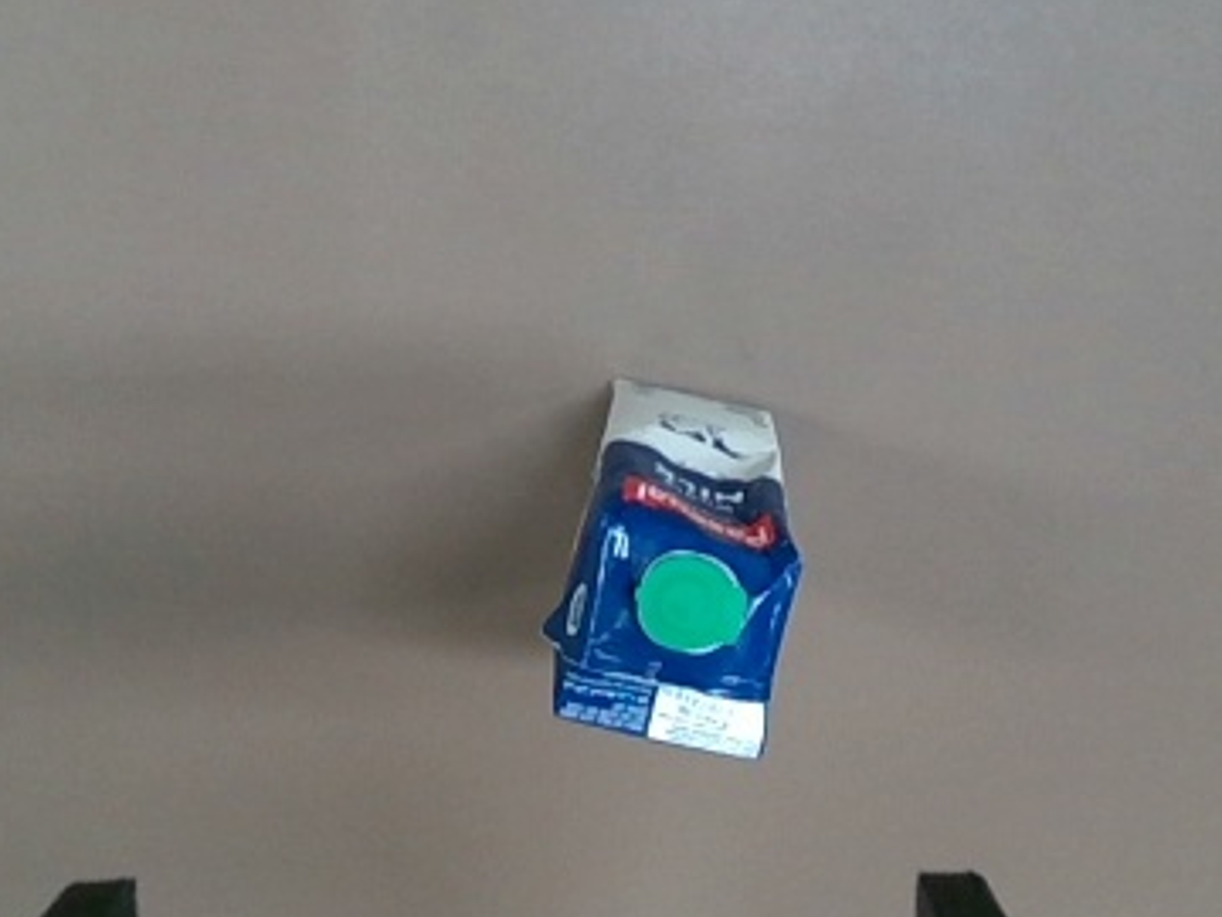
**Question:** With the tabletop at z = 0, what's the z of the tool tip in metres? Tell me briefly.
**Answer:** The drop is 0.458 metres.

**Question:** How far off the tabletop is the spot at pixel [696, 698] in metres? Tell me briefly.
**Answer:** It's 0.203 metres up.

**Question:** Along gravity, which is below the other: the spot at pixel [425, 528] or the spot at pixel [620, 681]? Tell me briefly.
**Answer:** The spot at pixel [425, 528] is lower.

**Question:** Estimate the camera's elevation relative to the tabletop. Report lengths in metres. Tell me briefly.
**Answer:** It's 0.606 metres up.

